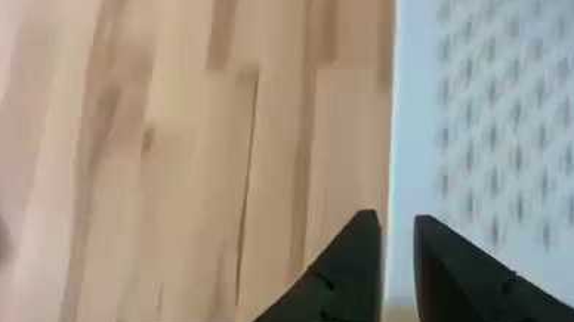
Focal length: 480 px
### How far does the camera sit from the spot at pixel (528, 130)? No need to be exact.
15 centimeters from the camera.

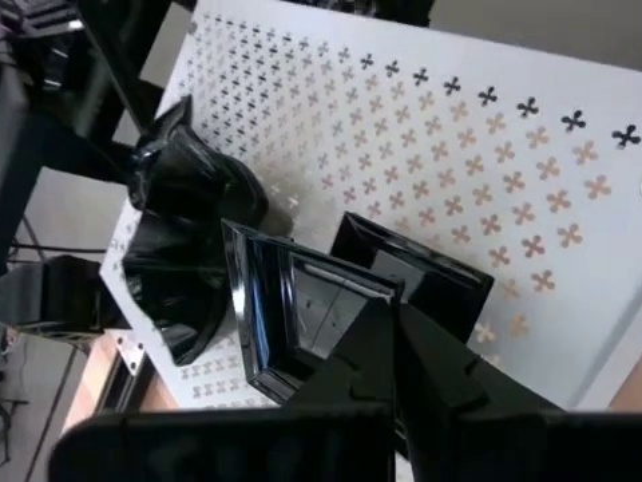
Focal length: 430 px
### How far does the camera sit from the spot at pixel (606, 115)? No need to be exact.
12 centimeters from the camera.

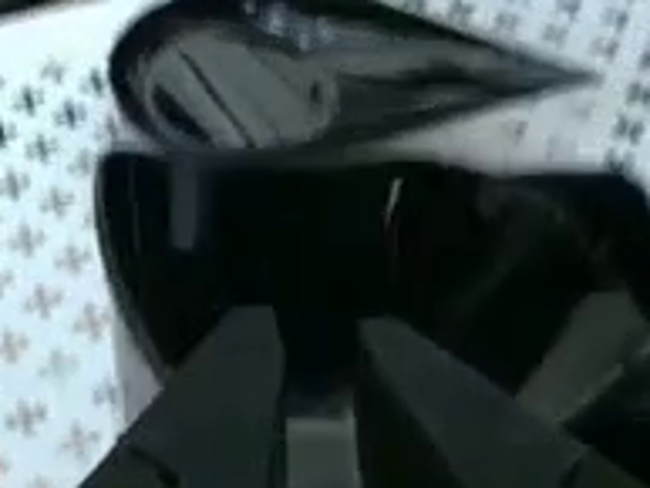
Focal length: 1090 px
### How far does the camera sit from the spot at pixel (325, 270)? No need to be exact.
17 centimeters from the camera.

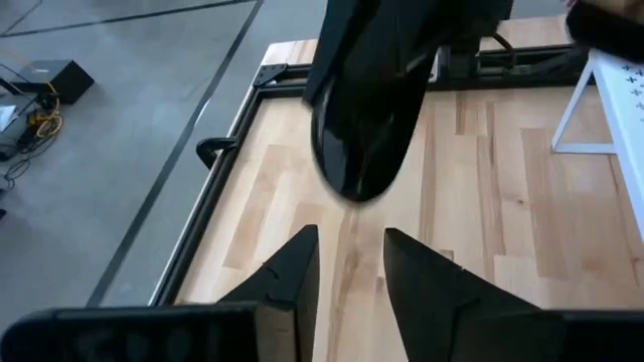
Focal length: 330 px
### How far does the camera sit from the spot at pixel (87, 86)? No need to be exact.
266 centimeters from the camera.

